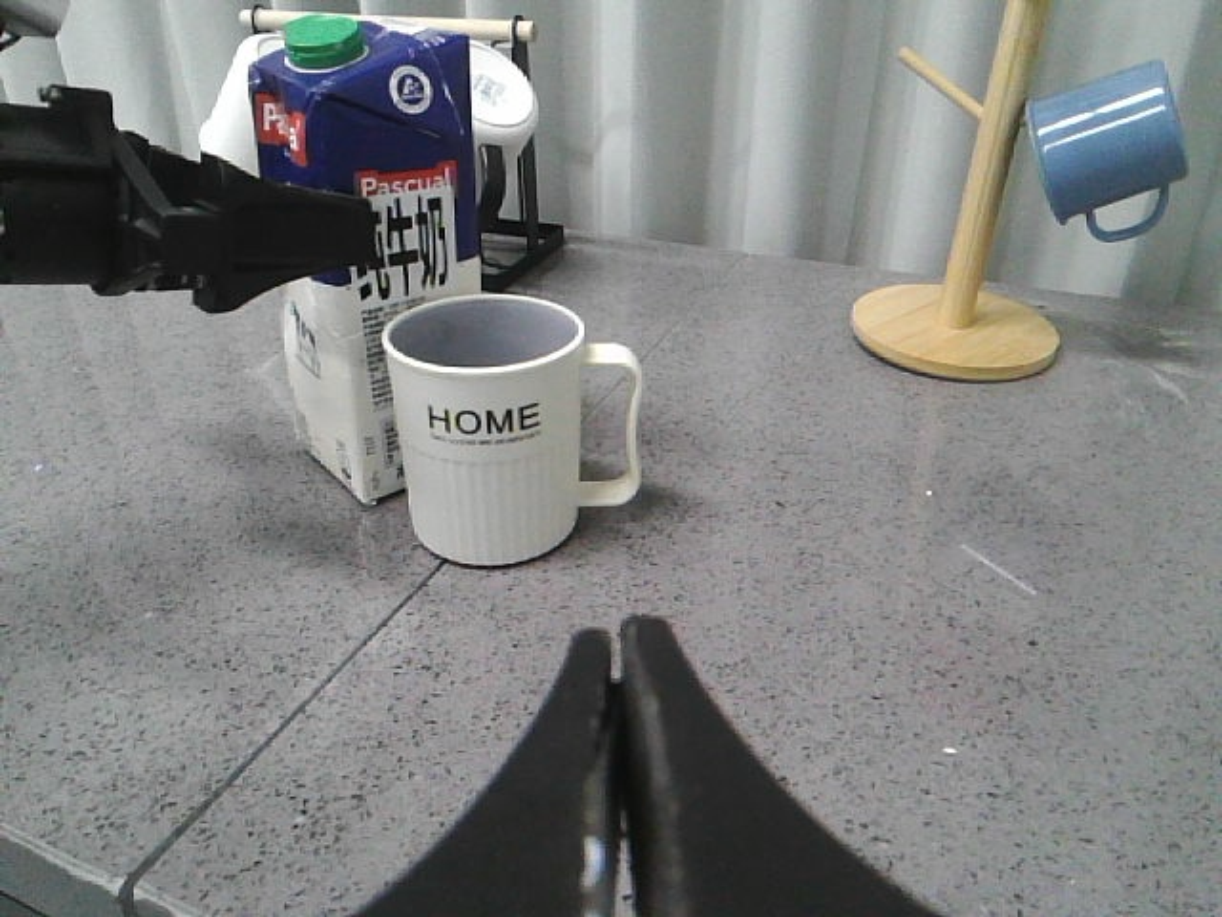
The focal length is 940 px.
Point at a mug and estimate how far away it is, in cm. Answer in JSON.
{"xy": [503, 428], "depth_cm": 36.8}
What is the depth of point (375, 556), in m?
0.411
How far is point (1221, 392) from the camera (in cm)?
55.6
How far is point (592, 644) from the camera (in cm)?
10.9
